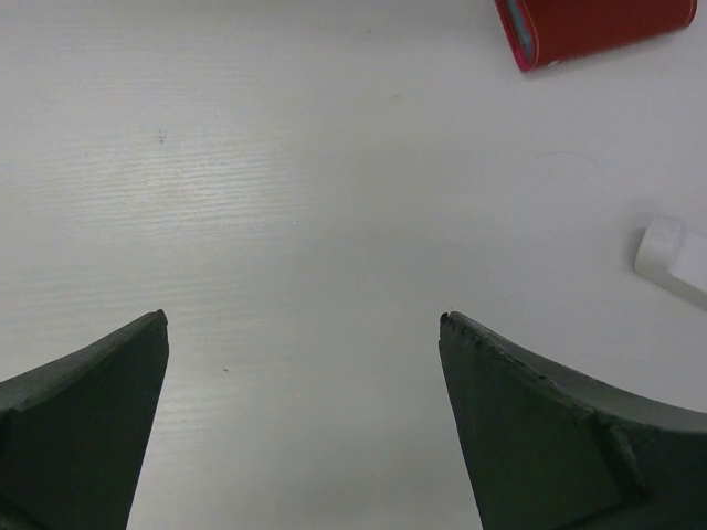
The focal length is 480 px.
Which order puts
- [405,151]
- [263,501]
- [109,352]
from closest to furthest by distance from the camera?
[109,352] < [263,501] < [405,151]

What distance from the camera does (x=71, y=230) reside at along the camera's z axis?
0.815 ft

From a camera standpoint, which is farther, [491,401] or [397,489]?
[397,489]

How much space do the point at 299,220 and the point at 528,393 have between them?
19.4 centimetres

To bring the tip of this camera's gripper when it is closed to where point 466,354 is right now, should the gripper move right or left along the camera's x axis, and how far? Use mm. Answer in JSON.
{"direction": "right", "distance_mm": 45}

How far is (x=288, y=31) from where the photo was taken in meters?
0.279

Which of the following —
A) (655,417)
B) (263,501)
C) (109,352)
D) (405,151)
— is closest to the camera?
(655,417)

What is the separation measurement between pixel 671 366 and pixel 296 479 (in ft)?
0.751

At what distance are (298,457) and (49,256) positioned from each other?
17.5 cm

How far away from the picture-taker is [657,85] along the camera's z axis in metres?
0.316

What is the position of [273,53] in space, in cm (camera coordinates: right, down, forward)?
(-4.7, -12.4, 27.6)

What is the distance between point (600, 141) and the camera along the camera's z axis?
1.002ft

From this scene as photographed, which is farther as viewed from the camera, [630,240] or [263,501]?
[630,240]

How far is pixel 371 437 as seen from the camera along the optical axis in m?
0.265

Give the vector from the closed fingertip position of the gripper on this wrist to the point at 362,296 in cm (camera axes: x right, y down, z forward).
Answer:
(2.1, 0.0, 12.3)

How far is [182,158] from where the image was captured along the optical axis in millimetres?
262

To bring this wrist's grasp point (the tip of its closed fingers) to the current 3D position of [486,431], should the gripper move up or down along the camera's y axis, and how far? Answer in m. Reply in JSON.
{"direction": "down", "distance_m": 0.021}

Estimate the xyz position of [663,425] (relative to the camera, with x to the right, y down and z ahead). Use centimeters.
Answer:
(4.1, 2.1, 6.7)

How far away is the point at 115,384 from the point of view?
10.3cm

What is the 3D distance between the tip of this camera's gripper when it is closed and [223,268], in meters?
0.126

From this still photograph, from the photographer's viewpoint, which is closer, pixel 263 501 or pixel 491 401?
pixel 491 401

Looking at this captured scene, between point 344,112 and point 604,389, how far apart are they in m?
0.225

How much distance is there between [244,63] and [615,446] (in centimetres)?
26.9

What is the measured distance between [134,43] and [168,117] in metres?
0.049

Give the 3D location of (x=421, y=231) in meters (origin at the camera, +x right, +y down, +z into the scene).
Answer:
(0.038, -0.019, 0.281)

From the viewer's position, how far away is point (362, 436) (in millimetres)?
265

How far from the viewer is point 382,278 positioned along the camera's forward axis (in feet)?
0.901
